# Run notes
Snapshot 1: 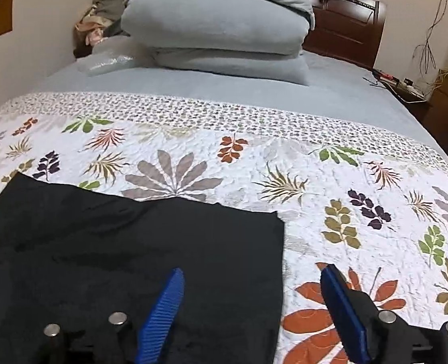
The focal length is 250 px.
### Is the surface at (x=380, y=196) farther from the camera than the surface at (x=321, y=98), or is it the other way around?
The surface at (x=321, y=98), I'd say.

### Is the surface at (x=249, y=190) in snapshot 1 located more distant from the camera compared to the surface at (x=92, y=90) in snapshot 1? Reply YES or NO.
NO.

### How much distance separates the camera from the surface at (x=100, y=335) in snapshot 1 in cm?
The camera is 6.2 cm from the surface at (x=100, y=335) in snapshot 1.

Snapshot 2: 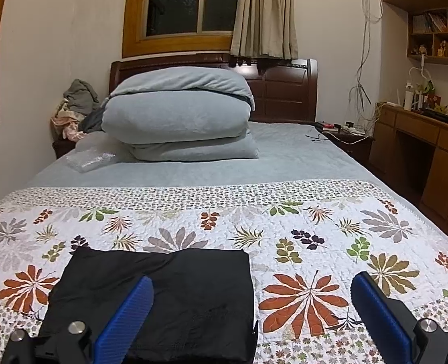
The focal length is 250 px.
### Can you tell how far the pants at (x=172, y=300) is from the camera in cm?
33.0 cm.

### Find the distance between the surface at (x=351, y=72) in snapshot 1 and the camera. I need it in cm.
It's about 122.0 cm away.

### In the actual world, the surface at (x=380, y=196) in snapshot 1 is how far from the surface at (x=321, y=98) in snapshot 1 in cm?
That's roughly 48.7 cm.

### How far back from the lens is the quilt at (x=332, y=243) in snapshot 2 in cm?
54.0 cm or so.

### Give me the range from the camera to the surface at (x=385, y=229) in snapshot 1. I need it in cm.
Approximately 31.4 cm.

